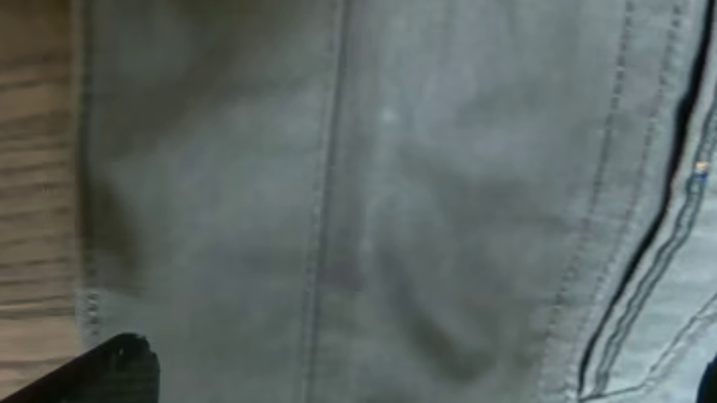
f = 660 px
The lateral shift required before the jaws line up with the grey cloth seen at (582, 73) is 3.2 cm to the right.
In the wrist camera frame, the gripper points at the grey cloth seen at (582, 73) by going up.
